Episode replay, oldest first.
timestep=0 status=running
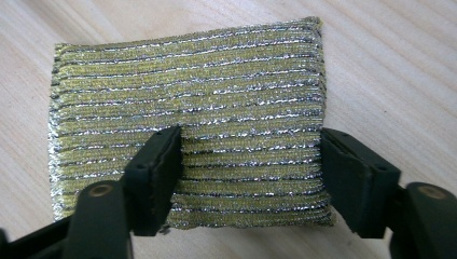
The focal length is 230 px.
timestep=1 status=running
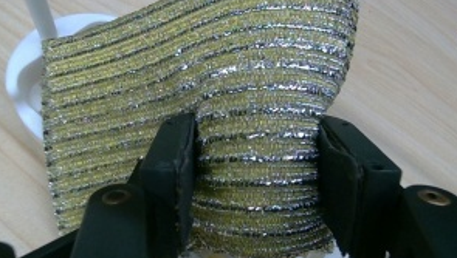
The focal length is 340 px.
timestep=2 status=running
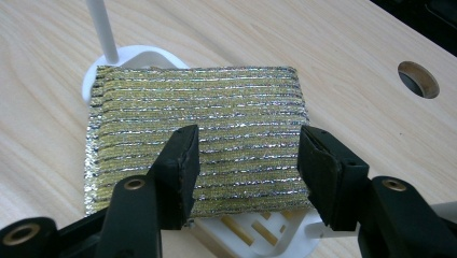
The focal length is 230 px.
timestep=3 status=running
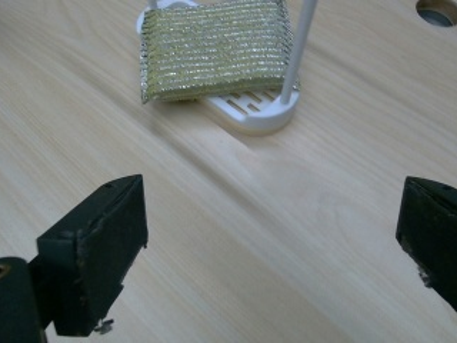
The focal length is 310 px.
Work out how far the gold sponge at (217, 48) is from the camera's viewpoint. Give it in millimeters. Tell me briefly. Depth: 250 millimeters.
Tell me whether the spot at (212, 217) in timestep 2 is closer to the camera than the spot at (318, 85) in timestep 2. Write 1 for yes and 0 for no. 1
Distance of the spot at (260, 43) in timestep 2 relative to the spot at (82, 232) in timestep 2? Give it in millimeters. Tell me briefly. Just about 204 millimeters.
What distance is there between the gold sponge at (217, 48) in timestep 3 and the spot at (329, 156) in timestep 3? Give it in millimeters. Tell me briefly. Somewhere around 126 millimeters.
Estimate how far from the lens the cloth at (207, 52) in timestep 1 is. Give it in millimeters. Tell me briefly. Approximately 98 millimeters.
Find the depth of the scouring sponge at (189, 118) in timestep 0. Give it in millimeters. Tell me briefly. Roughly 95 millimeters.
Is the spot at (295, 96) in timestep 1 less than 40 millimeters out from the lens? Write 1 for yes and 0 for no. 0
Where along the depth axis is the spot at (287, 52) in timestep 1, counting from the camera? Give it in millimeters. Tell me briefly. Maybe 92 millimeters.
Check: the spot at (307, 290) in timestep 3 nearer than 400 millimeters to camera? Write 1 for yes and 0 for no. 1
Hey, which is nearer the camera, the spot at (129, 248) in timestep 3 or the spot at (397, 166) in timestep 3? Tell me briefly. Going with the spot at (129, 248) in timestep 3.
